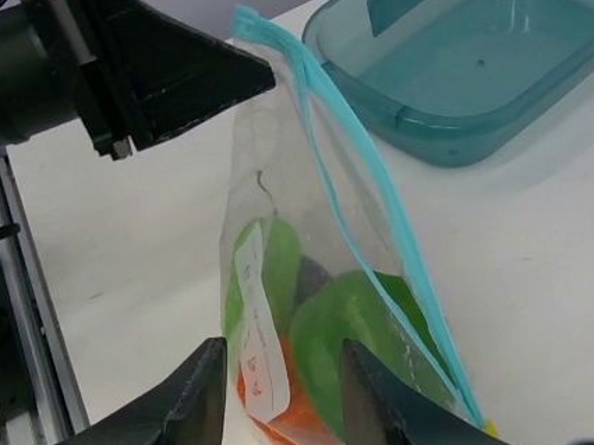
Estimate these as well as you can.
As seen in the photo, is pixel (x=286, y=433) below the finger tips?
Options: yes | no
yes

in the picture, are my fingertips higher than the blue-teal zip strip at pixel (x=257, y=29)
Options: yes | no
no

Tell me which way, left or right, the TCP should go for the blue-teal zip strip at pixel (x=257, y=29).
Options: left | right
left

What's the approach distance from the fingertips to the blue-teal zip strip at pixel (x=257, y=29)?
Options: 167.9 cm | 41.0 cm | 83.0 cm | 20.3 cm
20.3 cm

